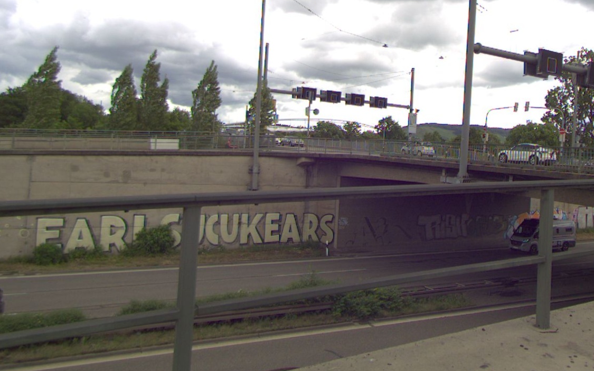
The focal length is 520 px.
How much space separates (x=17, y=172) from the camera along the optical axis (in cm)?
3020

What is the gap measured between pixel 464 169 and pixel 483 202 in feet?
68.5

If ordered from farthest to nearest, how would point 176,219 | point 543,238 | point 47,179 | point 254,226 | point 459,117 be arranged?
point 543,238
point 254,226
point 176,219
point 47,179
point 459,117

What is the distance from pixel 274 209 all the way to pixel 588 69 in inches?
853

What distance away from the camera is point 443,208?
43374 millimetres

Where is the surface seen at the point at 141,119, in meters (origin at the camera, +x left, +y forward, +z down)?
(13.91, 48.20, -5.85)

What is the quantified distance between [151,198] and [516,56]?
897 inches

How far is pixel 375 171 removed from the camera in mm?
34061

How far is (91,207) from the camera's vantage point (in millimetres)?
31872

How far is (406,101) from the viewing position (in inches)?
2446

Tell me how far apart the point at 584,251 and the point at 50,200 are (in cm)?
3751

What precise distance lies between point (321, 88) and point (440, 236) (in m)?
22.4

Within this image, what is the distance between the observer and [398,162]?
3169 centimetres

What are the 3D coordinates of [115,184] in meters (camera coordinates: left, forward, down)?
(10.76, 32.34, -0.10)

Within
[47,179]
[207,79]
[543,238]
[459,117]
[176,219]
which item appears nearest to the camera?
[459,117]

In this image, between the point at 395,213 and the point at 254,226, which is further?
the point at 395,213

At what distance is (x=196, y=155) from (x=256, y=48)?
26.2ft

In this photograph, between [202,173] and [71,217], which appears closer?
[71,217]

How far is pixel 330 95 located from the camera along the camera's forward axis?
188 feet

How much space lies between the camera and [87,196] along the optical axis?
104ft

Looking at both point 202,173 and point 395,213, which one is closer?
point 202,173

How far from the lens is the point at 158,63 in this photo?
49286 mm

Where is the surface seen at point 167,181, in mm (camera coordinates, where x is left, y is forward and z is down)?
(8038, 33581, -292)
